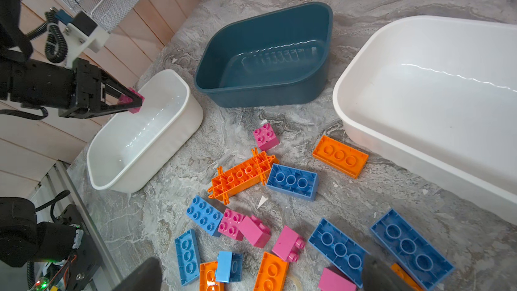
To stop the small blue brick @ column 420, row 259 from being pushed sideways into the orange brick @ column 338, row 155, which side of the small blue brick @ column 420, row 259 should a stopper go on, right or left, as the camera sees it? Left.
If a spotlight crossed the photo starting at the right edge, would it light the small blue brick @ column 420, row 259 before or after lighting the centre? Before.
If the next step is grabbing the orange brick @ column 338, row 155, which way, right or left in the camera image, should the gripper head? Right.
